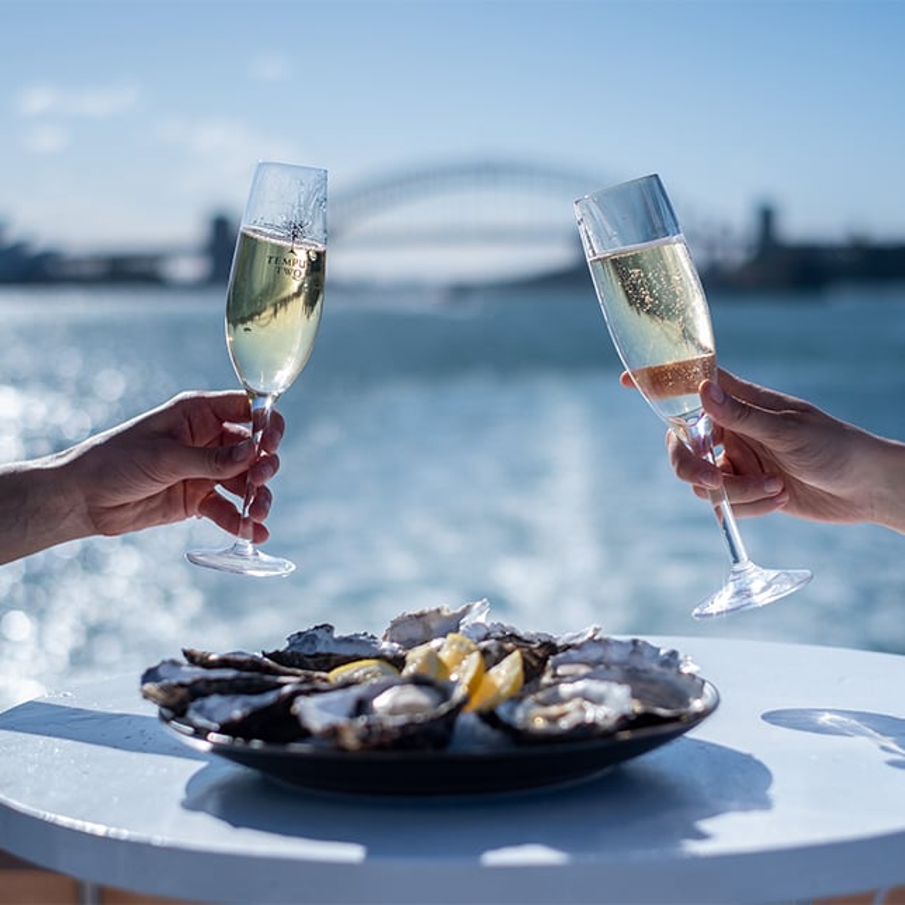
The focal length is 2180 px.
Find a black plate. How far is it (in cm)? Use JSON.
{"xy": [448, 762], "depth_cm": 93.5}
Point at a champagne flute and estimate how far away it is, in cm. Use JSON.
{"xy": [668, 349], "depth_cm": 127.5}
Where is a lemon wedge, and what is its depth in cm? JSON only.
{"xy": [363, 671], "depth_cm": 102.6}
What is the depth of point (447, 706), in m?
0.935
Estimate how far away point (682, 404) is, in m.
1.294
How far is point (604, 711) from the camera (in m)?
0.954
